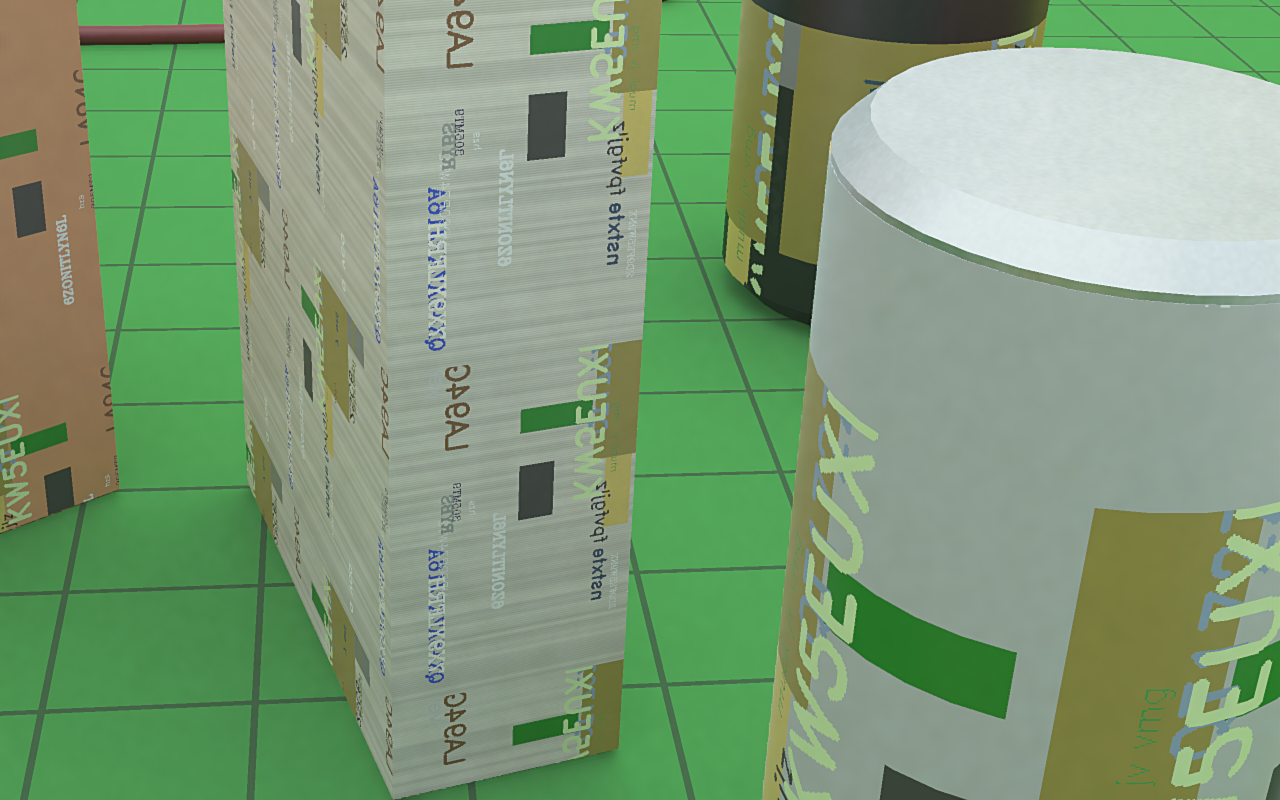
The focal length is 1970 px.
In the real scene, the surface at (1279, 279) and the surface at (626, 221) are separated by 9.8cm, point to point.
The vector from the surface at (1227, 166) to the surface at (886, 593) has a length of 6.0cm.
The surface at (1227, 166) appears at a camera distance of 21.2cm.
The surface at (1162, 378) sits 19.7cm from the camera.
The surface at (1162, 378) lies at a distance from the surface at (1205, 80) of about 5.6cm.
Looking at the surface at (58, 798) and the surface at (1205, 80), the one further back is the surface at (58, 798).
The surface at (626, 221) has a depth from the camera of 26.6cm.
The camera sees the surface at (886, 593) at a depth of 22.2cm.
